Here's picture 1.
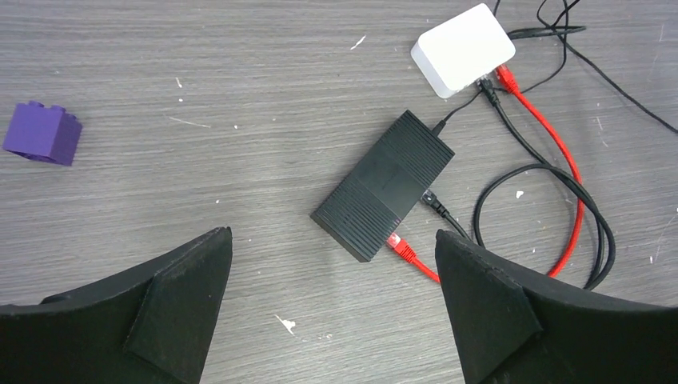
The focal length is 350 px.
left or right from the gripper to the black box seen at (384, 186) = right
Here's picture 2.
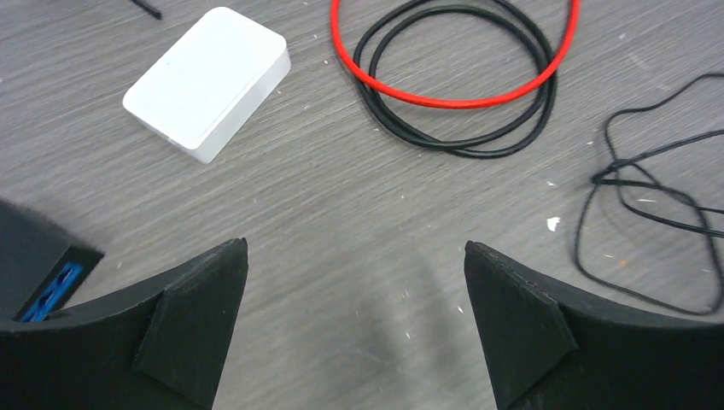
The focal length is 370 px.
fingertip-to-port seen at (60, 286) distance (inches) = 7.3
